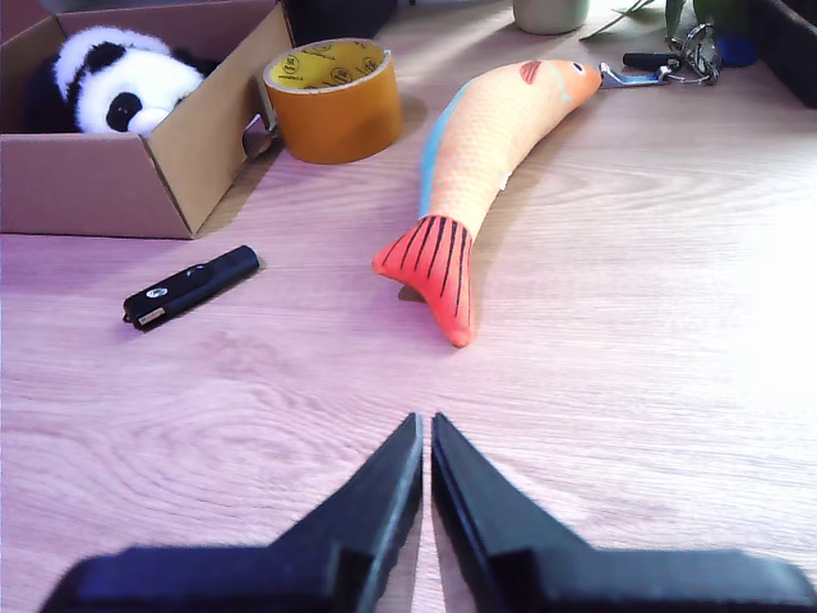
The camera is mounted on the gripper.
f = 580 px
Measured side to side, is the tape roll near (329, 100) larger than 200 millimeters? Write 1 for yes and 0 for no. Answer: 0
Measured side to side, is the black USB stick near (190, 285) larger than 10 millimeters? Write 1 for yes and 0 for no. Answer: 1
Looking at this photo, is the tape roll near (329, 100) or the black USB stick near (190, 285) farther from where the picture was taken? Answer: The tape roll.
The black USB stick near (190, 285) — how long is it? [mm] Answer: 74 millimeters.
How far off is the black USB stick near (190, 285) from the fish plush near (492, 153)? [mm] Answer: 171 millimeters.
